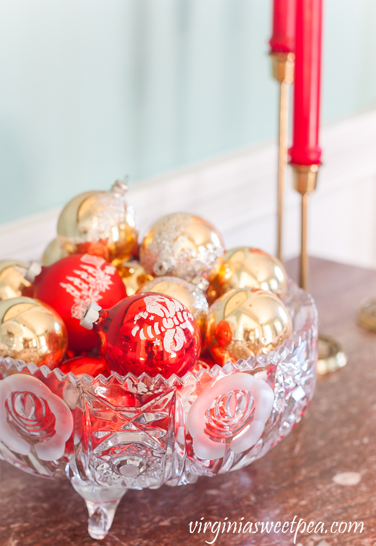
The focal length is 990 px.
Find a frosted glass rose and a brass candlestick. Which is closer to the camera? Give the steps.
Frosted glass rose: at (229, 415), depth ≈ 57.6 cm
Brass candlestick: at (305, 189), depth ≈ 77.5 cm
Compare the depths: 57.6 < 77.5
Closer: frosted glass rose
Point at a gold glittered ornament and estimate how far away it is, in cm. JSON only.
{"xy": [100, 225], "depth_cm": 67.2}
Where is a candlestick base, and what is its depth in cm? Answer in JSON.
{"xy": [329, 356], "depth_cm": 79.2}
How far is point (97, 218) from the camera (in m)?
0.67
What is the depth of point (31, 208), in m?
0.83
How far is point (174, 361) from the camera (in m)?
0.57
